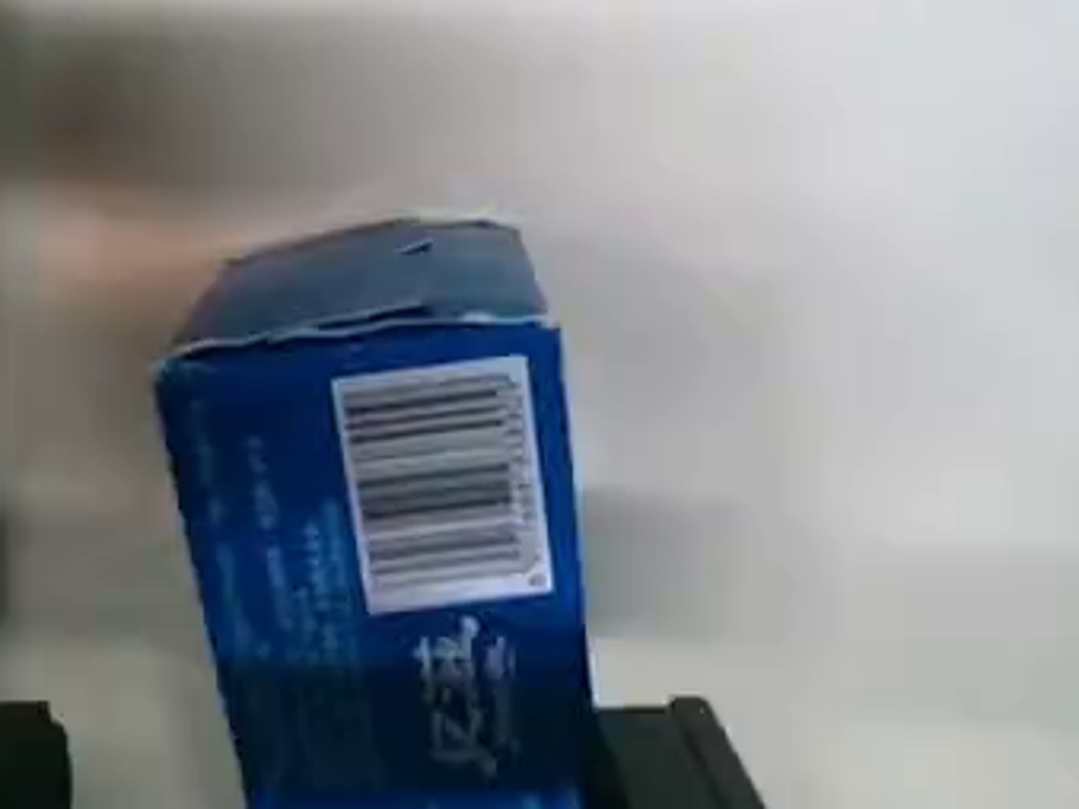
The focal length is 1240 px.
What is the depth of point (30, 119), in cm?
21.3
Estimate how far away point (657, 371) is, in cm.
21.9
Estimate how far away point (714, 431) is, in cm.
22.2
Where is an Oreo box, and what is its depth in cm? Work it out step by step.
Location: (364, 380)
Opposite edges: (220, 687), (584, 649)
Size in pixels = sqrt((584 - 220)**2 + (687 - 649)**2) = 366 px
Actual size ~ 5.1 cm
Distance from the camera = focal length * actual size / size in pixels = 1240 * 5.1 / 366 = 17.3 cm
